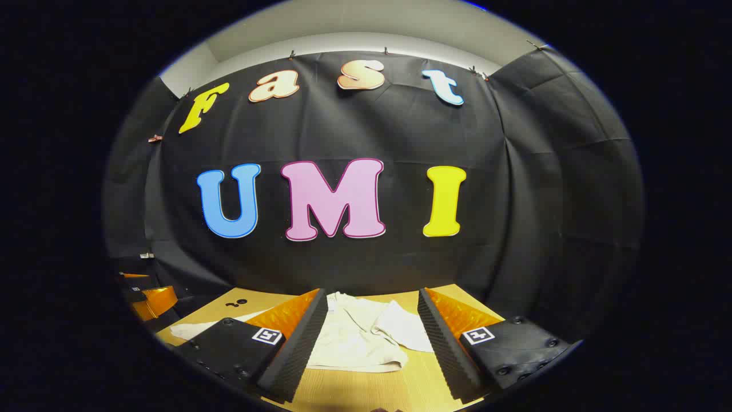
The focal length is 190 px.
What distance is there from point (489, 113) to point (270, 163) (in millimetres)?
1006

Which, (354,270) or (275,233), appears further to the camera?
(354,270)

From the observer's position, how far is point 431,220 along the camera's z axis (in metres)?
0.675

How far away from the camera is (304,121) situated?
1.814 feet

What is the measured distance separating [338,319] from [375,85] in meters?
1.001

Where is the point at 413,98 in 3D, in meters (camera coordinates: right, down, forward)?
(0.188, -0.513, 0.593)

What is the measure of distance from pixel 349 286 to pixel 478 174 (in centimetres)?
77.4

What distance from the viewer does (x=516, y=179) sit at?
628 millimetres

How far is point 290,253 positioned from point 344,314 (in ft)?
1.092

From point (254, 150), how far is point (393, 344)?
0.838 metres

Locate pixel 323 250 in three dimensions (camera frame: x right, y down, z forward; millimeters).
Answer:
(-166, 172, 662)

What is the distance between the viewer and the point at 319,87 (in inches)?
21.13

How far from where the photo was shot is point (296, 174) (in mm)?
579

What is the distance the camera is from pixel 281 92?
0.511 m

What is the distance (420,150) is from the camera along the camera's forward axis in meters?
0.632

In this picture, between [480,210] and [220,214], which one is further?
[480,210]

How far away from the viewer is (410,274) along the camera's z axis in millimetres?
720

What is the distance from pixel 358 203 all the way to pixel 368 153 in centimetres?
20.6

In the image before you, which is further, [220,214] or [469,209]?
[469,209]

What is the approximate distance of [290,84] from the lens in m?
0.513

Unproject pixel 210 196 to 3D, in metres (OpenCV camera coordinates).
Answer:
(-0.601, -0.061, 0.505)
